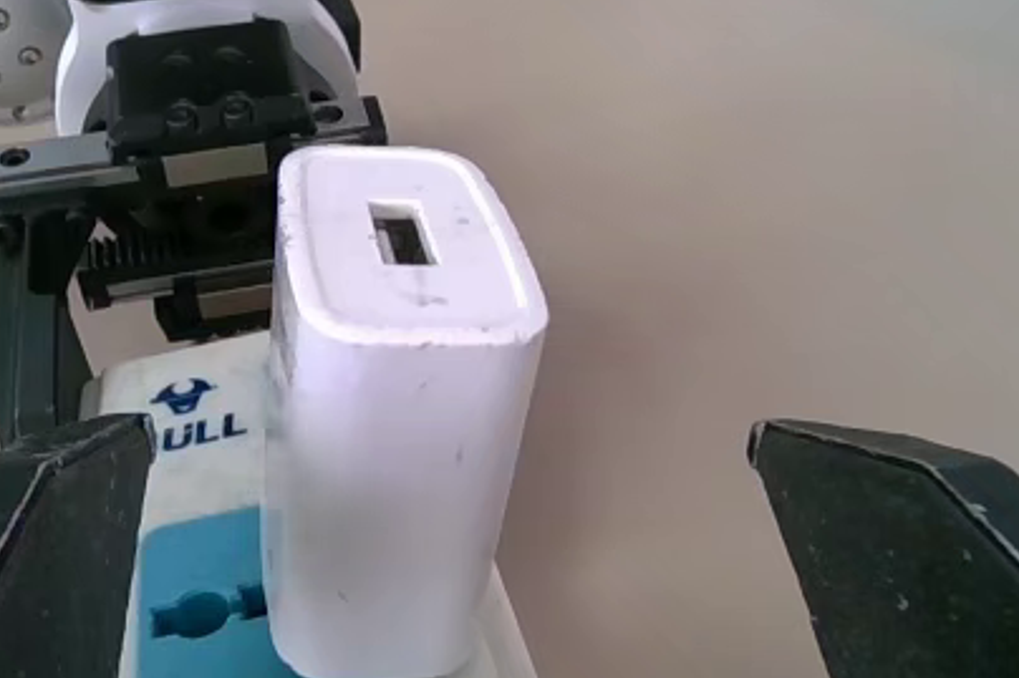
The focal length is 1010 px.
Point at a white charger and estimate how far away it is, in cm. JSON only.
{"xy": [404, 419], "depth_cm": 10.0}
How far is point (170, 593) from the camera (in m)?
0.14
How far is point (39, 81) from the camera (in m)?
0.25
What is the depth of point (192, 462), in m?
0.15
